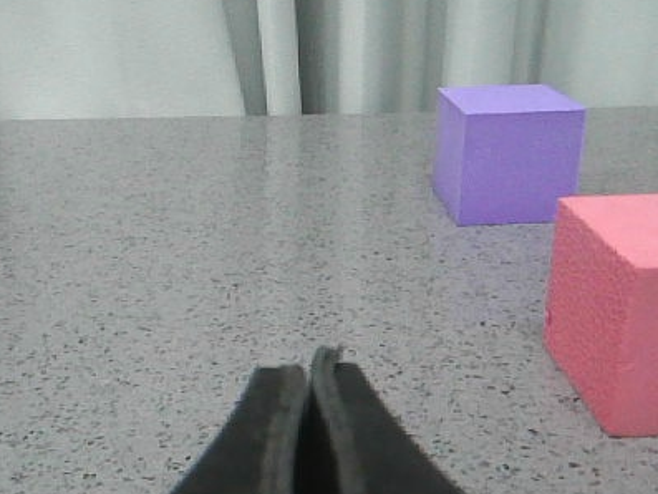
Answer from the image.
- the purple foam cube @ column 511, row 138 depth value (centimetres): 40.6
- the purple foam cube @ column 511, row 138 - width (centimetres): 7.7
